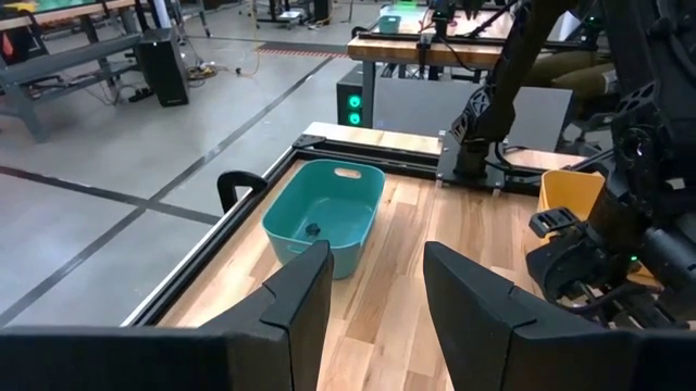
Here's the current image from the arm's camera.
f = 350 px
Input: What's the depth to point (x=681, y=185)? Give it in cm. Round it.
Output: 29
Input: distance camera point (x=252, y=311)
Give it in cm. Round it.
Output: 6
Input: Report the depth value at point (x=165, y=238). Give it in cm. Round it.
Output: 187
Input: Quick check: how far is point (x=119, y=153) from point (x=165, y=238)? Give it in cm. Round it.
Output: 123
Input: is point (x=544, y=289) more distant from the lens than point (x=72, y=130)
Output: no
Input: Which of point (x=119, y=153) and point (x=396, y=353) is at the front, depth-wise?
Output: point (x=396, y=353)
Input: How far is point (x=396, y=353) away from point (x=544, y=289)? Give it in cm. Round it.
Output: 18
